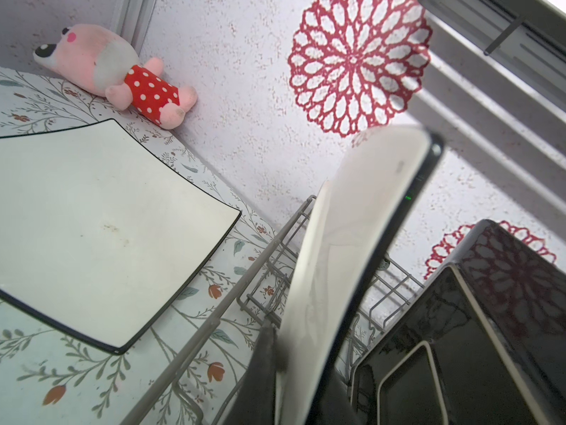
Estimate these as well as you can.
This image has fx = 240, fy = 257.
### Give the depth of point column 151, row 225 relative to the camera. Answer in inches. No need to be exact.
Around 11in.

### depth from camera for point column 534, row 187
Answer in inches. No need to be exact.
Close to 12in.

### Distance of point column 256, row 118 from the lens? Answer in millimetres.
Close to 431mm.

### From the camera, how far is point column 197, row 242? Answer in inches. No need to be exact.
12in or so.

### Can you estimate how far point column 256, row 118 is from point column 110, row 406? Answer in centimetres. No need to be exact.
Approximately 39cm.

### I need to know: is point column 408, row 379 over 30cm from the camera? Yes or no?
No.

